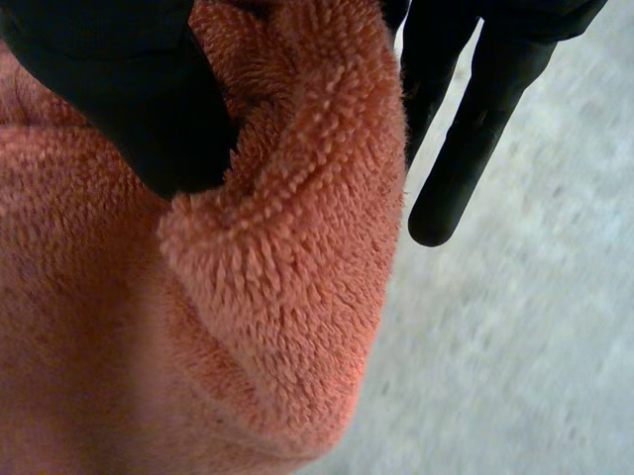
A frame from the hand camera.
Q1. Tell me if the spot at pixel x=629, y=212 is beyond 1500 millimetres from the camera. True or false?
A1. False.

Q2. How far back is the spot at pixel x=622, y=319 relative to the spot at pixel x=406, y=393, as seen by the camera, in mm? Just the number.
A2. 103

Q3. Give an estimate of the distance between the spot at pixel x=406, y=393 and the spot at pixel x=423, y=333. Use mm. Just the number.
A3. 79

Q4. Estimate depth: the spot at pixel x=504, y=371. Use mm. Just the number.
A4. 530

Q5. Judge whether the spot at pixel x=558, y=282 lies more than 300 millimetres away from the camera. True or false?
A5. True.

Q6. Give me the depth of the spot at pixel x=618, y=362. Use mm. Just the number.
A6. 574

